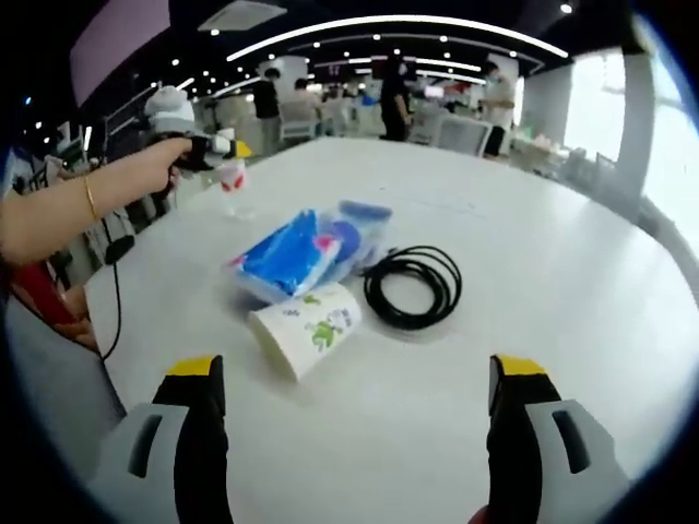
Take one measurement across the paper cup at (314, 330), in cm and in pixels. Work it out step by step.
True span ≈ 5.2 cm
Edges: (288, 300), (332, 350)
Span in the image = √((332 - 288)² + (350 - 300)²) = 67 px
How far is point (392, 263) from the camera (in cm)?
28.3
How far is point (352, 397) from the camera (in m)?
0.168
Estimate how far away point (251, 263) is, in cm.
21.5
